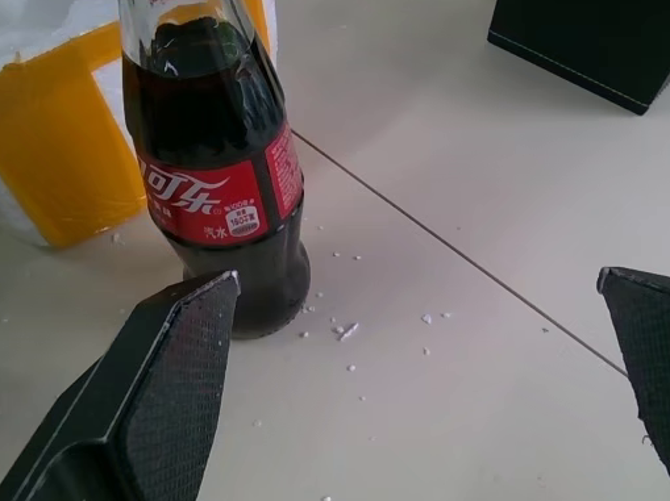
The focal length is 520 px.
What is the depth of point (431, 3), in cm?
41.0
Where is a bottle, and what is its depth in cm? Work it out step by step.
Position in the image: (204, 108)
Edge pixels: (137, 151), (285, 114)
Size in the image = √((285 - 137)² + (151 - 114)²) = 153 px
Real size ≈ 4.8 cm
Depth = focal length × real size / size in the image = 520 × 4.8 / 153 = 16.3 cm
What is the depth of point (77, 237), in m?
0.26
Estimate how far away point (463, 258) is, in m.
0.27
